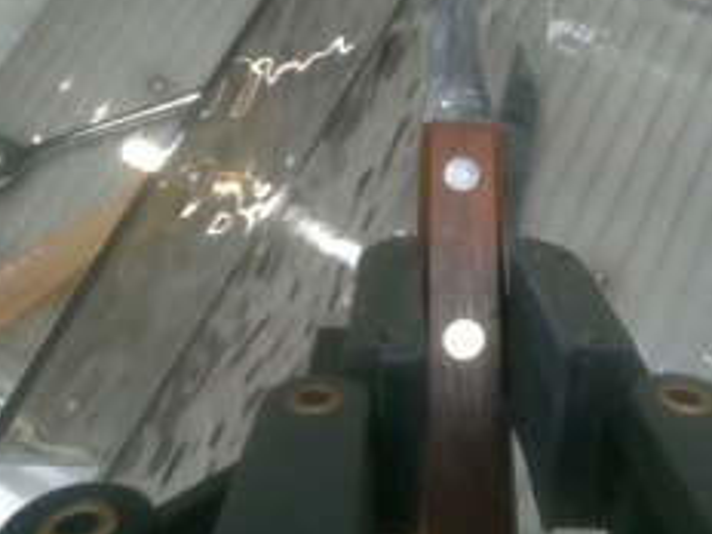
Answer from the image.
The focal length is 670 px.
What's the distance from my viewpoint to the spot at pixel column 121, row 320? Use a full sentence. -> Measured from the camera, the spot at pixel column 121, row 320 is 181 millimeters away.
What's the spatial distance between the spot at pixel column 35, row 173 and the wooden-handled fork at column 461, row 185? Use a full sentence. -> The Euclidean distance from the spot at pixel column 35, row 173 to the wooden-handled fork at column 461, row 185 measures 230 millimeters.
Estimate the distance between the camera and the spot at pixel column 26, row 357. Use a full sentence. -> Looking through the camera, the spot at pixel column 26, row 357 is about 246 millimeters away.
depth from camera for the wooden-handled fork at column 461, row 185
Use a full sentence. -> The wooden-handled fork at column 461, row 185 lies at roughly 89 millimeters from the camera.
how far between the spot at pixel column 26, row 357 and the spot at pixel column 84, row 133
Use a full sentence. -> The actual distance between the spot at pixel column 26, row 357 and the spot at pixel column 84, row 133 is close to 90 millimeters.
